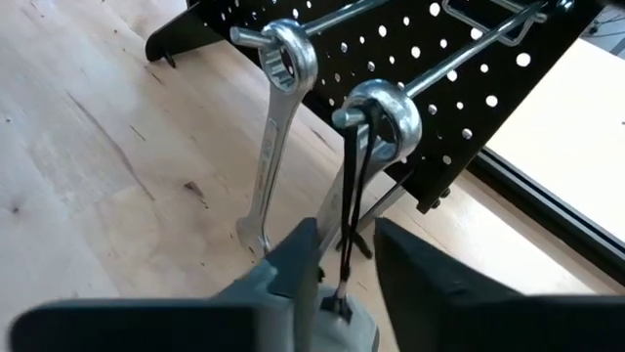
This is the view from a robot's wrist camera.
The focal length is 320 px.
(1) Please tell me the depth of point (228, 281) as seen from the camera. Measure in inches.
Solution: 7.7
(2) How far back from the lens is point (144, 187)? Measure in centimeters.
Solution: 22.2
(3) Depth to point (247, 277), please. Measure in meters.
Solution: 0.066
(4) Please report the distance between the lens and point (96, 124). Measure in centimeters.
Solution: 24.6
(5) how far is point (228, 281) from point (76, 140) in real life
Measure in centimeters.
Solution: 16.0
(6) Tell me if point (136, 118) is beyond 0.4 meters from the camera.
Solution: No
